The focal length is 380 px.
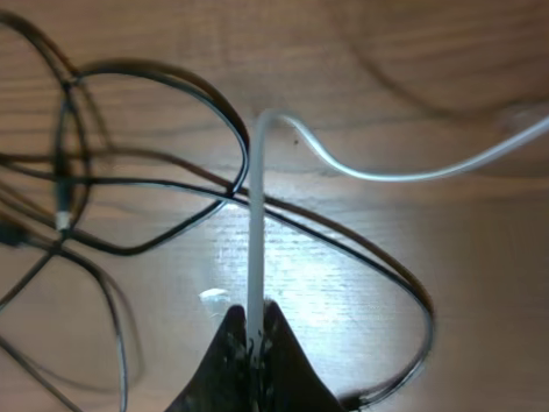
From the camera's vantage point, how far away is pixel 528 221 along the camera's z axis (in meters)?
0.204

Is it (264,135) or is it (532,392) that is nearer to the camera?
(264,135)

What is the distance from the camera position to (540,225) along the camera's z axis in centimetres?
20.4

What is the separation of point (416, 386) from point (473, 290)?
8.6 centimetres

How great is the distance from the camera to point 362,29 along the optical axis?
0.175 meters

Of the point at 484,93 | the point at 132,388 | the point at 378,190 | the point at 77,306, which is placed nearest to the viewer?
the point at 484,93

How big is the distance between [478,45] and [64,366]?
0.373 meters

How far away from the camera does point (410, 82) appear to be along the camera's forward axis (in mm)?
182

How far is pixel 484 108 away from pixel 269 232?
0.126 m

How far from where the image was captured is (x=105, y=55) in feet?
0.639

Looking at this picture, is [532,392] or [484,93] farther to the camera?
[532,392]

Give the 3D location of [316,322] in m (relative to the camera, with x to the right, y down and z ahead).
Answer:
(0.027, 0.077, 0.253)

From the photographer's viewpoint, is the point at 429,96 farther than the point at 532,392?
No

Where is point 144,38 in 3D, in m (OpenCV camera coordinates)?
(-0.067, -0.086, 0.189)

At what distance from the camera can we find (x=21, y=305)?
29.0cm

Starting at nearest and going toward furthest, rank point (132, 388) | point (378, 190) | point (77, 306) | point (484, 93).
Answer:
point (484, 93) < point (378, 190) < point (77, 306) < point (132, 388)

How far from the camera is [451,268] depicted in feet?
0.728

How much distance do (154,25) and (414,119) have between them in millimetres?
138

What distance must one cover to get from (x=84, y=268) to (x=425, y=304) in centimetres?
23.0

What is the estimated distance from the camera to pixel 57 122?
0.707 ft

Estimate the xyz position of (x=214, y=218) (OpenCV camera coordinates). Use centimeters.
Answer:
(-3.7, 0.7, 22.9)

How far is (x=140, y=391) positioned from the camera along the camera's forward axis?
313 millimetres

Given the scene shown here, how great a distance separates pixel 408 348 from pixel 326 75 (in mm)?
180
